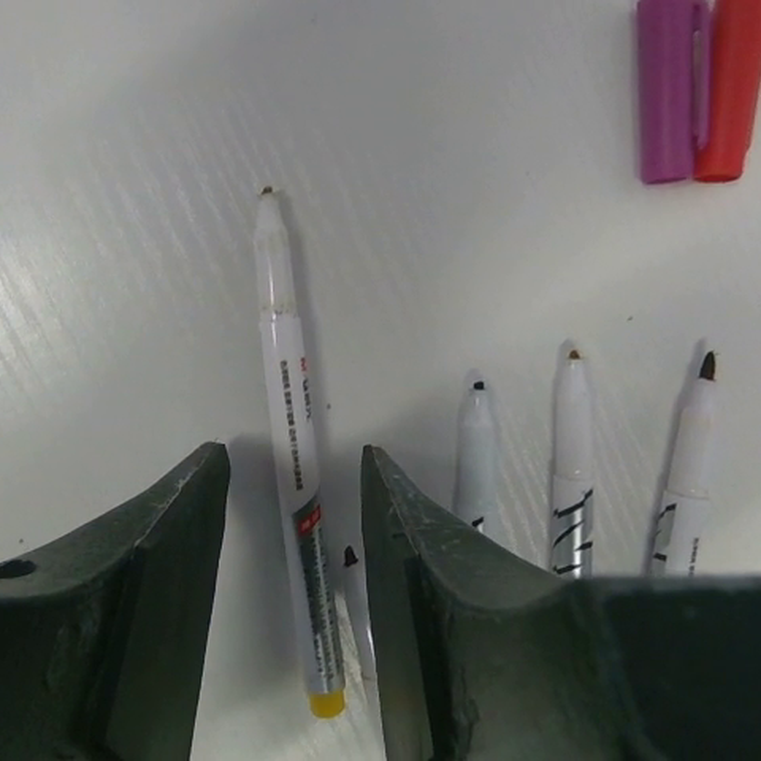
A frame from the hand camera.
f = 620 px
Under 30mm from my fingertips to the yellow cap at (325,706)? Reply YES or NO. NO.
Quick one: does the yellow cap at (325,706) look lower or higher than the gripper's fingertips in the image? Lower.
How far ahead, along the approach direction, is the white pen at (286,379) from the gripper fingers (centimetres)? 1.5
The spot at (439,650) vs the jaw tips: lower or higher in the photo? Lower.
